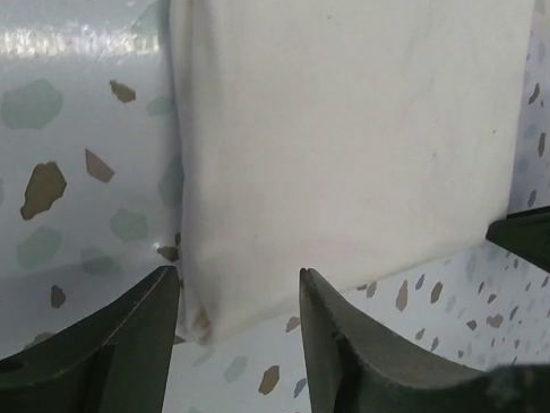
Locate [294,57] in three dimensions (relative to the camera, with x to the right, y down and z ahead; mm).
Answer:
(9, -67, 197)

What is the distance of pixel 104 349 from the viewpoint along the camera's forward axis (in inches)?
3.14

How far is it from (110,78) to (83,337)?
0.322ft

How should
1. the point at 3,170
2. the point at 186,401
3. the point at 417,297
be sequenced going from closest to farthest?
the point at 3,170 < the point at 186,401 < the point at 417,297

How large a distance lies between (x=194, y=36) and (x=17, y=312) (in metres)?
0.118

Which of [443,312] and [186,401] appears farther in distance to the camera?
[443,312]

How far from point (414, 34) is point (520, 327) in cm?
30.8

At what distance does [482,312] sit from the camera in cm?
36.1

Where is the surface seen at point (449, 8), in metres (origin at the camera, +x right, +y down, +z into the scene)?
(0.103, -0.116, 0.260)

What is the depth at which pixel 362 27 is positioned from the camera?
0.219 metres

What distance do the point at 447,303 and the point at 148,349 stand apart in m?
0.270

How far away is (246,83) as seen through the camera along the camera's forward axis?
0.185m

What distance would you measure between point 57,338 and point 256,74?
0.444ft

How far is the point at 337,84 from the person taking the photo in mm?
216

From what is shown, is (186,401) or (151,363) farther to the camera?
(186,401)

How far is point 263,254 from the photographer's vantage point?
8.12 inches

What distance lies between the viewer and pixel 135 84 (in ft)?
0.515

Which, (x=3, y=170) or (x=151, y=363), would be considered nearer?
(x=151, y=363)

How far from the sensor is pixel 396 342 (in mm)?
86

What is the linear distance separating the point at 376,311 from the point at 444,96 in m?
0.137

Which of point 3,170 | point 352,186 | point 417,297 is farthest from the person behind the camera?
point 417,297

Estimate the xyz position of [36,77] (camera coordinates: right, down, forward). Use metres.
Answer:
(-0.076, -0.041, 0.137)

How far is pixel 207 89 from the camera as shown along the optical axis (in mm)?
175
